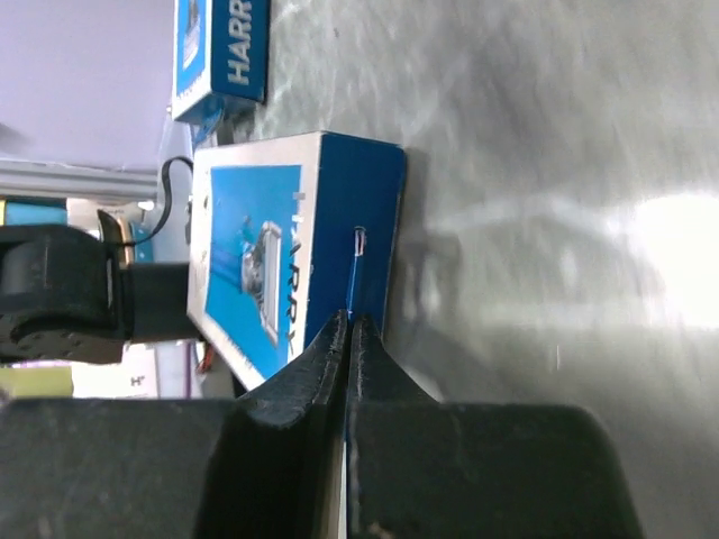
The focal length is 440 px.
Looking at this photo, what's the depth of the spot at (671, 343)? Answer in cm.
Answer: 8.9 centimetres
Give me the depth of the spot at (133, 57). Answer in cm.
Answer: 46.1 centimetres
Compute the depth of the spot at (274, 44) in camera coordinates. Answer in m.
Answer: 0.266 metres
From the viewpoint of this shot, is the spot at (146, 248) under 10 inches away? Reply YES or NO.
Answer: NO
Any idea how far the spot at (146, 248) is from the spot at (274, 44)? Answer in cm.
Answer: 44.6 centimetres
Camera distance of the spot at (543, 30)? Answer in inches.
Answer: 4.5 inches
